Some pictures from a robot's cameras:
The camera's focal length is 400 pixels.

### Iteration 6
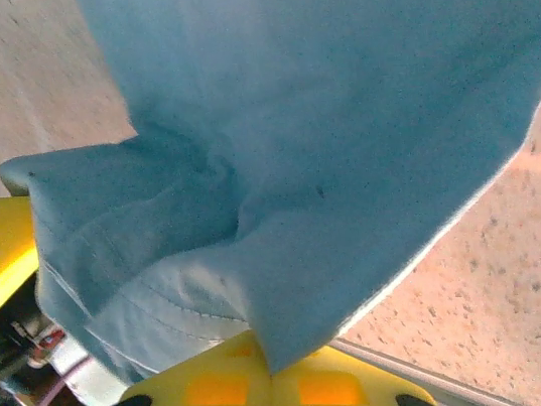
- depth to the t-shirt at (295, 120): 16.1 cm.

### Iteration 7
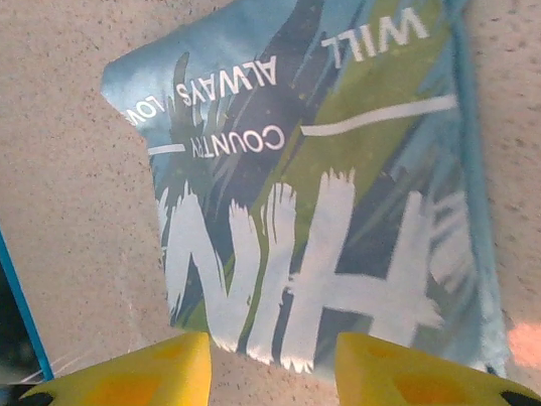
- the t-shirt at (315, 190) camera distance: 19.4 cm.
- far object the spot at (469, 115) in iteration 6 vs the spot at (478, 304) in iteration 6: The spot at (478, 304) in iteration 6.
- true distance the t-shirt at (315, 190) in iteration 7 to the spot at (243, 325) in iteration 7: 10.2 cm.
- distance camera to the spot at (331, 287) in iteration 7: 19.7 cm.
